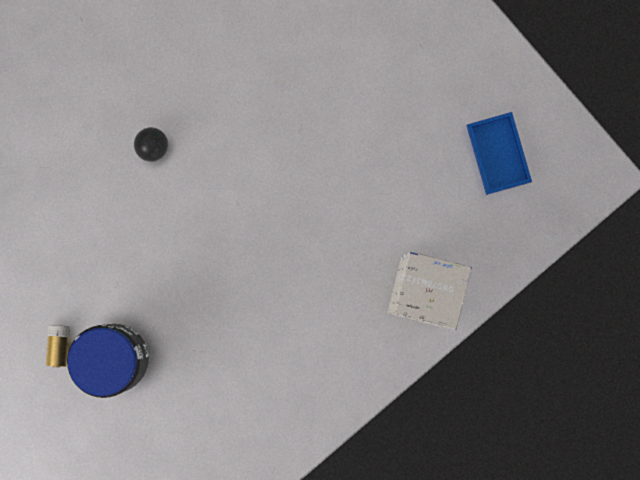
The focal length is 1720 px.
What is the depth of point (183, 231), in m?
2.14
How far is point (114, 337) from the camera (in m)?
2.00
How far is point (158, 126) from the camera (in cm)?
214.3
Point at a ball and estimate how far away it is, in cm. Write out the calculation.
Position in the image: (151, 144)
Endpoints: (134, 144), (168, 144)
Apparent size = 168 − 134 = 34 px
Real size ≈ 4.1 cm
Depth = focal length × real size ÷ apparent size = 1720 × 4.1 ÷ 34 = 207.4 cm
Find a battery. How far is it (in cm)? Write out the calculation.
Position in the image: (57, 346)
Endpoints: (56, 366), (59, 325)
Apparent size = √((59 − 56)² + (366 − 325)²) = 41 px
Real size ≈ 5.0 cm
Depth = focal length × real size ÷ apparent size = 1720 × 5.0 ÷ 41 = 209.8 cm
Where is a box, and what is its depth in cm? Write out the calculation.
Position in the image: (429, 290)
Endpoints: (421, 321), (437, 258)
Apparent size = √((437 − 421)² + (321 − 258)²) = 65 px
Real size ≈ 7.3 cm
Depth = focal length × real size ÷ apparent size = 1720 × 7.3 ÷ 65 = 193.2 cm
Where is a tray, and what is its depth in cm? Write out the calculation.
Position in the image: (499, 153)
Endpoints: (488, 118), (509, 188)
Apparent size = √((509 − 488)² + (188 − 118)²) = 73 px
Real size ≈ 9.1 cm
Depth = focal length × real size ÷ apparent size = 1720 × 9.1 ÷ 73 = 214.4 cm
